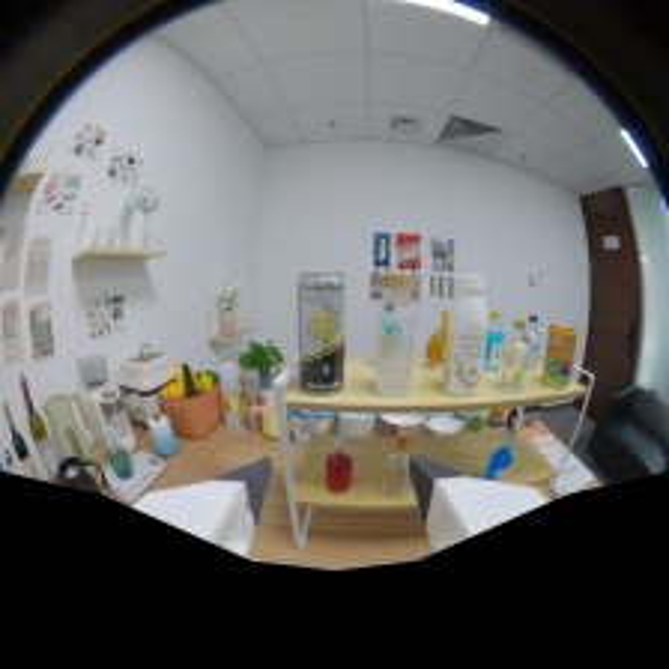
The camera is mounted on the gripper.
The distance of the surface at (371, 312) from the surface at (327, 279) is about 1.83 meters.
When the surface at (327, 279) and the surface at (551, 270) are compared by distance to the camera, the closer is the surface at (327, 279).
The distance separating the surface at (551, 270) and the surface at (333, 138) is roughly 2.40 meters.
